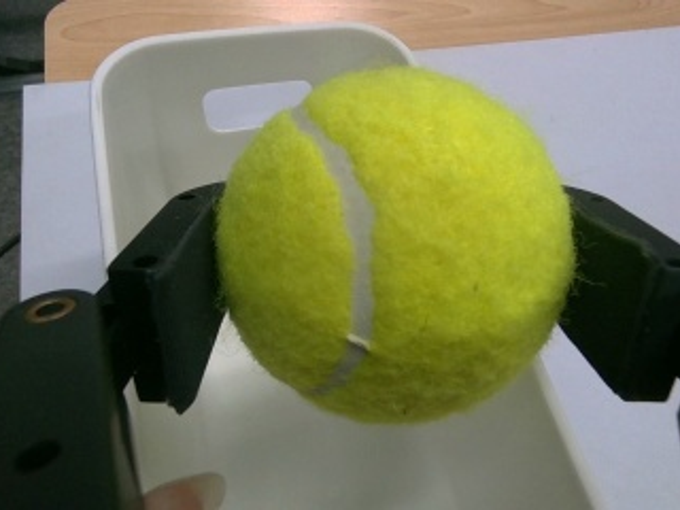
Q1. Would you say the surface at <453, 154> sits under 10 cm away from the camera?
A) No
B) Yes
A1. B

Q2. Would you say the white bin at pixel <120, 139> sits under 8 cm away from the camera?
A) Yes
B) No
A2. B

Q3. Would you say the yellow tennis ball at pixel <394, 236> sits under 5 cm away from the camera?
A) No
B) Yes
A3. A

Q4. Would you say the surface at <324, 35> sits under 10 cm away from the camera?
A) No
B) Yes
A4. A

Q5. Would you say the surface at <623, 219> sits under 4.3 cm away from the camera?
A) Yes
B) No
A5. B

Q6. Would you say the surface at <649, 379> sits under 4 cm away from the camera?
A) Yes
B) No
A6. B

